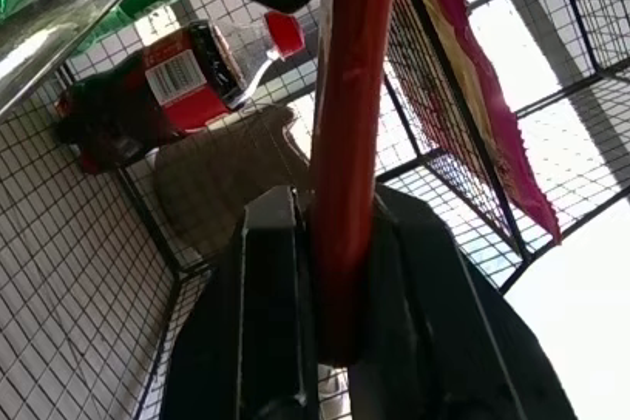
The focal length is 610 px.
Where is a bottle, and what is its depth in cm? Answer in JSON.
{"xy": [198, 74], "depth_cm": 34.1}
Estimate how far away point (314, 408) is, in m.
0.060
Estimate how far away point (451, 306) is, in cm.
6.5
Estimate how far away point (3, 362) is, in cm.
22.2
